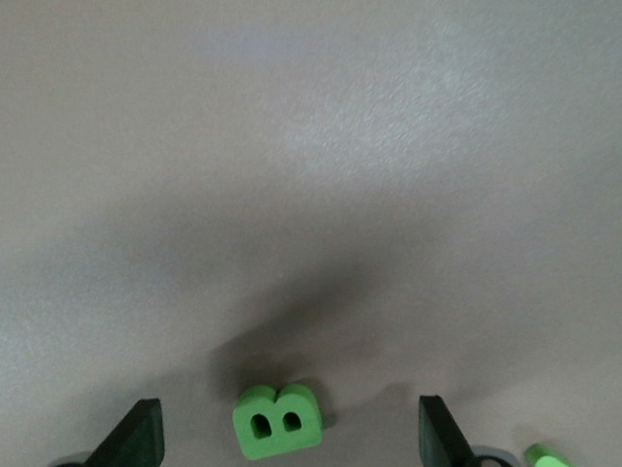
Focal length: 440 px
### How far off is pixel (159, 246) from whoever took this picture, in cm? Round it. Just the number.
16

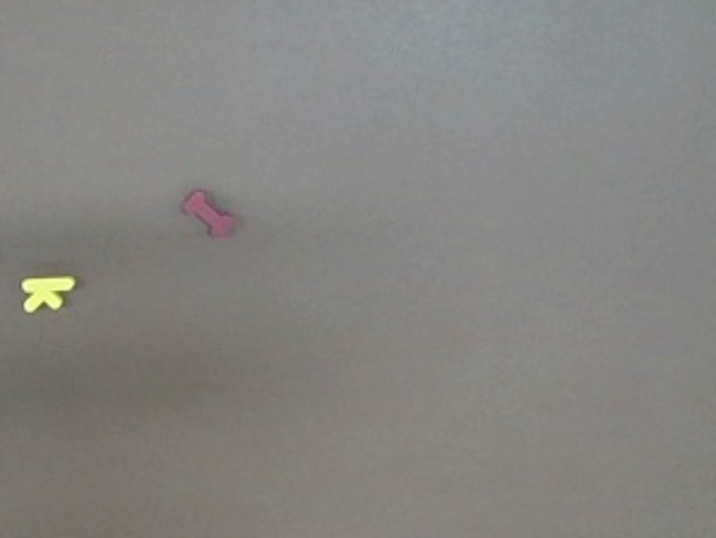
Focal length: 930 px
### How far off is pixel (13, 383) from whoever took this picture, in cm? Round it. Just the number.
61

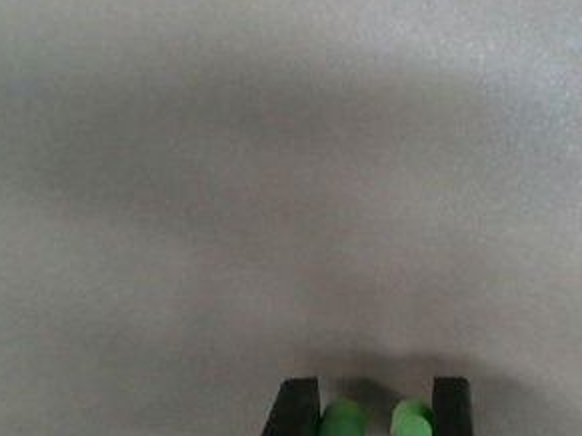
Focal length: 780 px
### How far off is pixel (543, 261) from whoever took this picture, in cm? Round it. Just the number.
16

